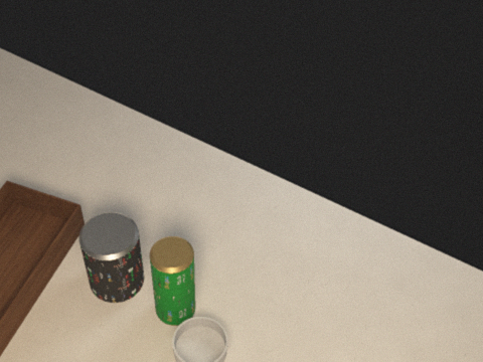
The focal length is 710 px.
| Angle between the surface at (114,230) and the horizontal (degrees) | 0 |
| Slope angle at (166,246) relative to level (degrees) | 0 |
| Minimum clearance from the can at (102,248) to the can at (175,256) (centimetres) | 2.9 |
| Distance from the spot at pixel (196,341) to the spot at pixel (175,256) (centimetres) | 13.8 |
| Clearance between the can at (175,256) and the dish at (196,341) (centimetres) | 0.7 |
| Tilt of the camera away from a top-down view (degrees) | 40 |
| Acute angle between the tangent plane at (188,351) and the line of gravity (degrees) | 90 |
